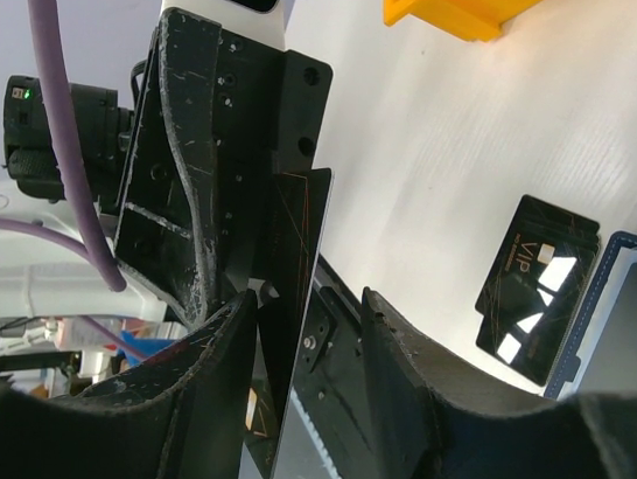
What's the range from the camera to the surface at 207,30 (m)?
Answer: Looks like 0.171 metres.
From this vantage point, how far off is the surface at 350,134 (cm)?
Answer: Approximately 46.4 centimetres.
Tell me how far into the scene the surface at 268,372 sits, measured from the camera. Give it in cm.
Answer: I'd estimate 13.0 centimetres.
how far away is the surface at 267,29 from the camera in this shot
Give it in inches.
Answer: Approximately 7.8 inches.
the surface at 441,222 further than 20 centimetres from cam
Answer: yes
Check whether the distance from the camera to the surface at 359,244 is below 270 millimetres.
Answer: no
